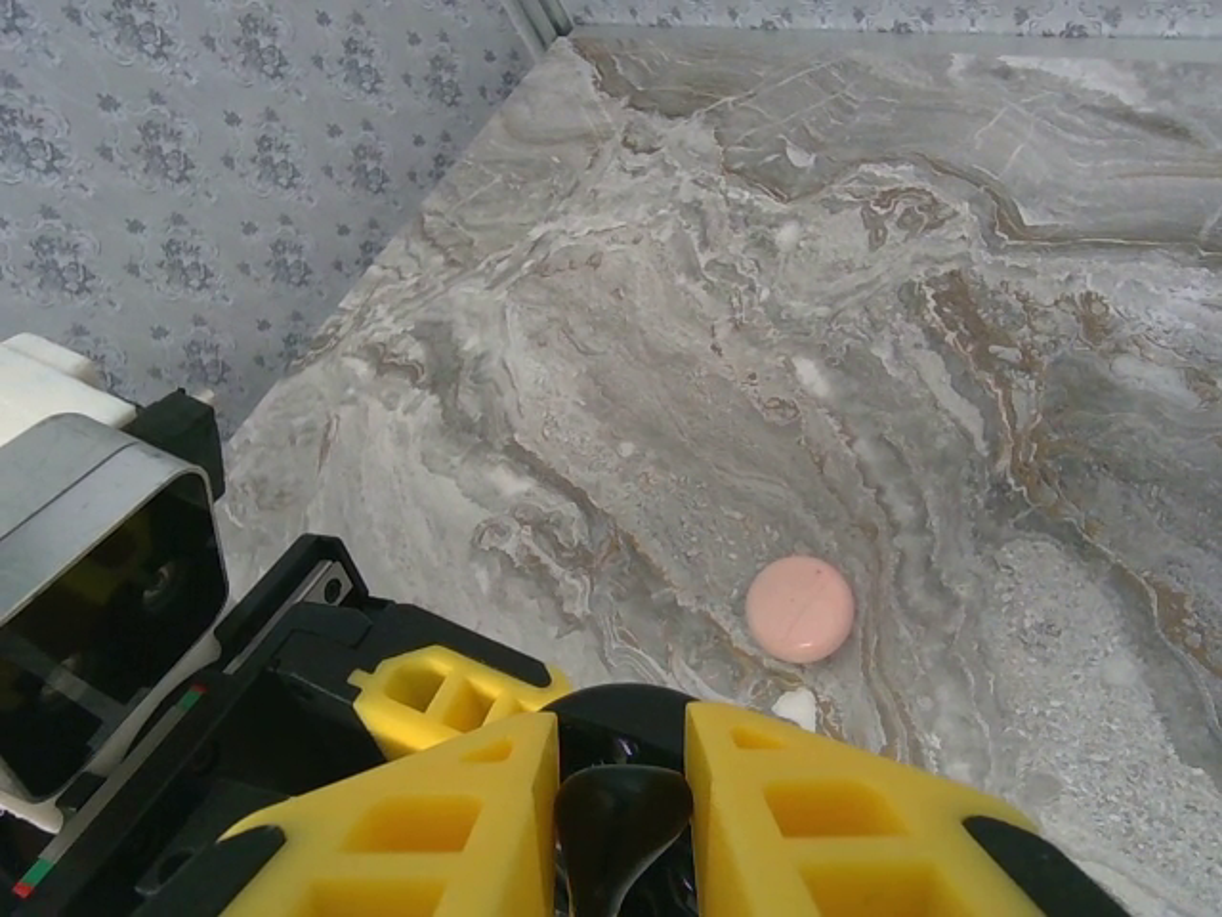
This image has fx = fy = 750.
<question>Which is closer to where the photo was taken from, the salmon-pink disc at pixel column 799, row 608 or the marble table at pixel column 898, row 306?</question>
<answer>the salmon-pink disc</answer>
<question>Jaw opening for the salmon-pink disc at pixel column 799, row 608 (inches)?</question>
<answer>around 1.9 in</answer>
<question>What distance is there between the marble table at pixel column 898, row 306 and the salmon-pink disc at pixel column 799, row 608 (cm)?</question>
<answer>around 18.6 cm</answer>
